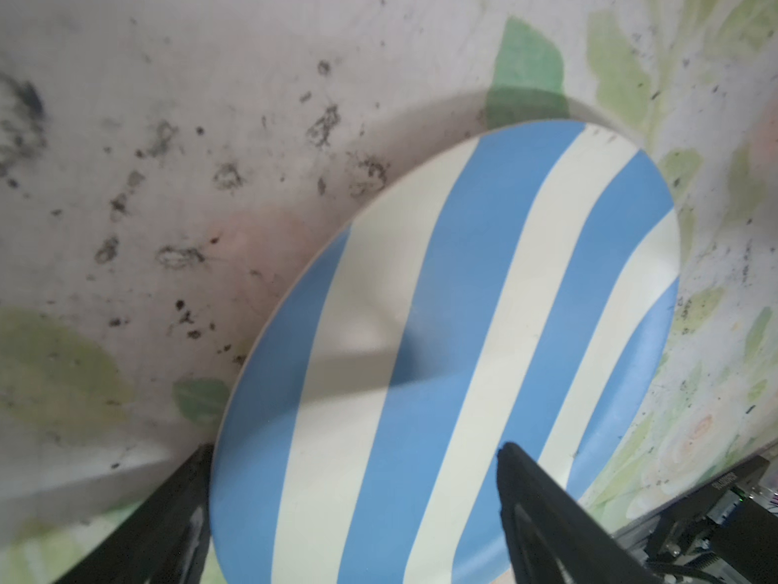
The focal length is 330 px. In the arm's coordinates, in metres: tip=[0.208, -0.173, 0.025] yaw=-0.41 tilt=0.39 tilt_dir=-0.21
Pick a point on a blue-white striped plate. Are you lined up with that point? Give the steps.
Blue-white striped plate: pixel (472, 326)
Where the gripper would land: (349, 437)
Error right in the image: about 0.043 m
Error up in the image: about 0.026 m
Image right, in the arm's axes = (cos(yaw), sin(yaw)) = (cos(-0.41), sin(-0.41)) = (0.917, -0.399)
Image up, in the arm's axes = (-sin(yaw), cos(yaw)) = (0.399, 0.917)
Move = error right * image right + error up * image up = 0.043 * (0.917, -0.399) + 0.026 * (0.399, 0.917) = (0.050, 0.007) m
New position = tip + move = (0.208, -0.173) + (0.050, 0.007) = (0.258, -0.166) m
Distance to move = sqrt(0.050^2 + 0.007^2) = 0.050 m
Lined up (within 0.02 m)? 0.050 >= 0.02, so no
